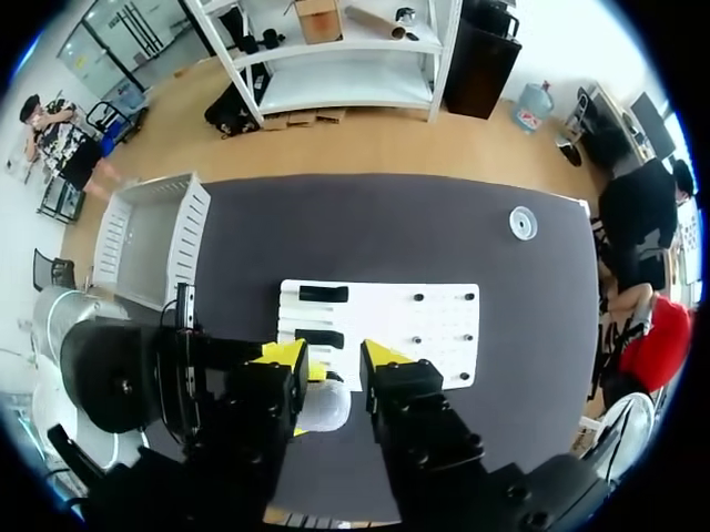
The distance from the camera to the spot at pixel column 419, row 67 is 120.9 cm.
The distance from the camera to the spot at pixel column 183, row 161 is 142.2 cm.
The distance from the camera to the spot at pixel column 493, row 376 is 28.0 cm.
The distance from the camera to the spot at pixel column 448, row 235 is 33.8 cm.
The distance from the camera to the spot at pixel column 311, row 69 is 128.9 cm.
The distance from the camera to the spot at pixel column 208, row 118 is 133.1 cm.
